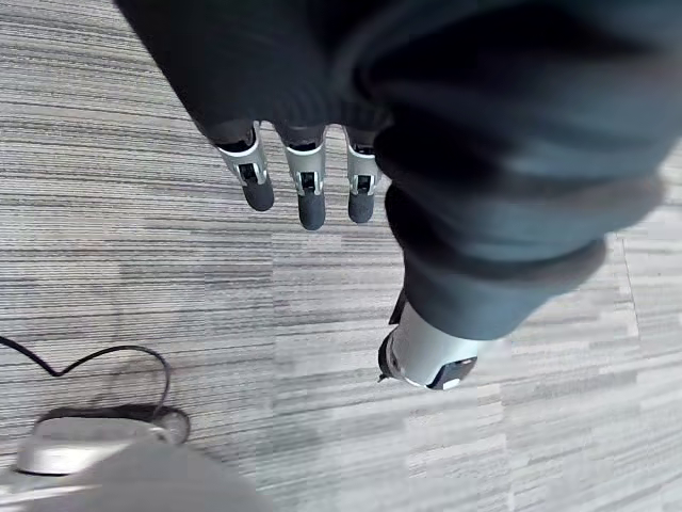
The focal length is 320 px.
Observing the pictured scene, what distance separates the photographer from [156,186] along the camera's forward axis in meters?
0.51

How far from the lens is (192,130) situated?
537mm

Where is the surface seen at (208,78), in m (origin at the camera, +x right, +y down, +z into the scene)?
(-0.035, -0.046, 0.079)

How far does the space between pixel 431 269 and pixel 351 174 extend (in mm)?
88

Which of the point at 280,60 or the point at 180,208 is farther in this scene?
the point at 180,208

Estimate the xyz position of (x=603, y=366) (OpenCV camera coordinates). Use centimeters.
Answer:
(66.6, 26.3, 84.7)

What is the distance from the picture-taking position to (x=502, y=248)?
0.252 feet

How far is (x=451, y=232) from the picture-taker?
7.8 cm

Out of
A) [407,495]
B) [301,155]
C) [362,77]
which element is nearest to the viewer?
[362,77]

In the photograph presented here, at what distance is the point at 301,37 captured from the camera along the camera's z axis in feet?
0.22

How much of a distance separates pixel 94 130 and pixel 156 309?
0.933 ft

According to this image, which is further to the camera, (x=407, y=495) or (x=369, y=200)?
(x=407, y=495)

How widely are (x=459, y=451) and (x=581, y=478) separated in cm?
36.8

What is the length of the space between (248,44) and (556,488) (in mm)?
996

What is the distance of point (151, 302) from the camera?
48.6 centimetres

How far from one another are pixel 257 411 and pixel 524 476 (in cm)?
60.7

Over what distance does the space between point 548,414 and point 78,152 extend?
1040mm

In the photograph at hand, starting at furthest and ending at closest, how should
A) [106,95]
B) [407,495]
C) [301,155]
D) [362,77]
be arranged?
[407,495]
[106,95]
[301,155]
[362,77]

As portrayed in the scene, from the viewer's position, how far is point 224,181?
1.792 ft

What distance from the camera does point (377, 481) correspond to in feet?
1.92

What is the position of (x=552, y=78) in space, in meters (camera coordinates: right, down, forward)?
(0.032, -0.029, 0.051)

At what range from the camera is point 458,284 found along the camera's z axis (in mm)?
90

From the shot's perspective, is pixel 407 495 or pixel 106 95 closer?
pixel 106 95
